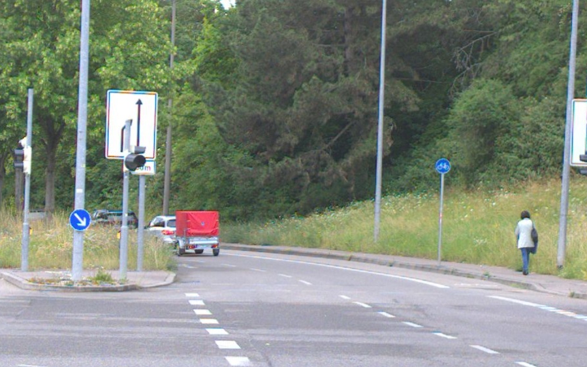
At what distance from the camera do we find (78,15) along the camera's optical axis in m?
62.4

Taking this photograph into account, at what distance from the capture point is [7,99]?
60133 mm

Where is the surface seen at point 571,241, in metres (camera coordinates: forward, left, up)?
(61.29, -7.54, -1.56)

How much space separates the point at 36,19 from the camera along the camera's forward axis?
62675 mm

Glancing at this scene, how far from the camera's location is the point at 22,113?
6135 centimetres

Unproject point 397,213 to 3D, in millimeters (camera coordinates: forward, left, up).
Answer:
(79977, -3687, -1069)

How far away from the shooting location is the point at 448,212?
3094 inches

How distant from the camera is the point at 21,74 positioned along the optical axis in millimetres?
60724

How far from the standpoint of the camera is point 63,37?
61.7 m

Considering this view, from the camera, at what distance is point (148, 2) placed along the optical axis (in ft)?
205

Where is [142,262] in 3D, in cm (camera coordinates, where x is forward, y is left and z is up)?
(4636, 312, -164)

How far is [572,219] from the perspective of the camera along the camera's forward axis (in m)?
70.3
